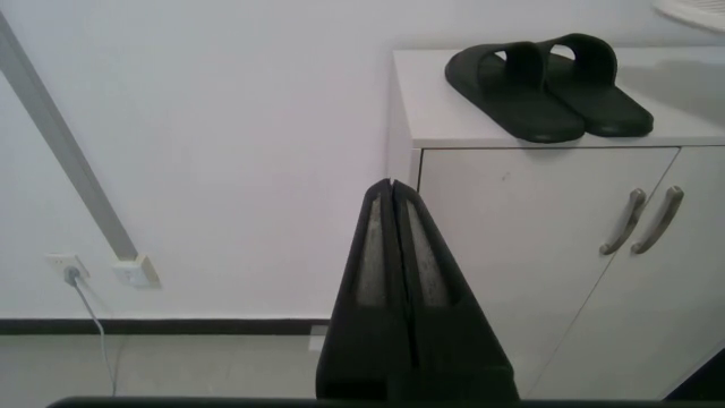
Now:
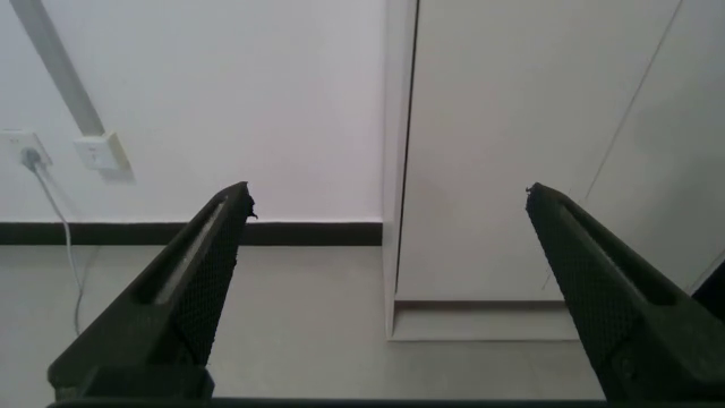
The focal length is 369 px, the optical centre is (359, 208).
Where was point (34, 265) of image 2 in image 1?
[71, 354]
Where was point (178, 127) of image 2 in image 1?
[203, 254]
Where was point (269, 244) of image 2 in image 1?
[279, 334]
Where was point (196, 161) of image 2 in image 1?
[218, 277]
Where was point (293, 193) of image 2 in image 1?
[302, 298]
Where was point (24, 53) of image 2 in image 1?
[72, 205]
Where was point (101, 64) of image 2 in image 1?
[138, 212]
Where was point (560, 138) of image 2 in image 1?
[522, 336]
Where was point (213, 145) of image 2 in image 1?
[233, 267]
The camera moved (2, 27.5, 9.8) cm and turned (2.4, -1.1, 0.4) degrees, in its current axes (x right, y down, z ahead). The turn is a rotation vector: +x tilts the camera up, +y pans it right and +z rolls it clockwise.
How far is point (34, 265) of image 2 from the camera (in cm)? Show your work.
Match in image 1: (71, 354)
Lens distortion: small
Corrected for the turn = (71, 354) rotated by (-2.4, 1.1, -0.4) degrees = (78, 372)
Parallax in y = 372 − 265 = 107 px
Pixels from centre = 372 − 208 = 164 px
Depth = (focal length × move down − pixels from centre × move ahead) / parallax = (369 × 27.5 − 164 × 9.8) / 107 = (10147.5 − 1607.2) / 107 = 8540.3 / 107 = 79.8 cm
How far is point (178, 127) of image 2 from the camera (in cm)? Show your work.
Match in image 1: (203, 254)
Lens distortion: small
Corrected for the turn = (203, 254) rotated by (-2.4, 1.1, -0.4) degrees = (211, 270)
Parallax in y = 270 − 127 = 143 px
Pixels from centre = 270 − 208 = 62 px
Depth = (focal length × move down − pixels from centre × move ahead) / parallax = (369 × 27.5 − 62 × 9.8) / 143 = (10147.5 − 607.6) / 143 = 9539.9 / 143 = 66.7 cm
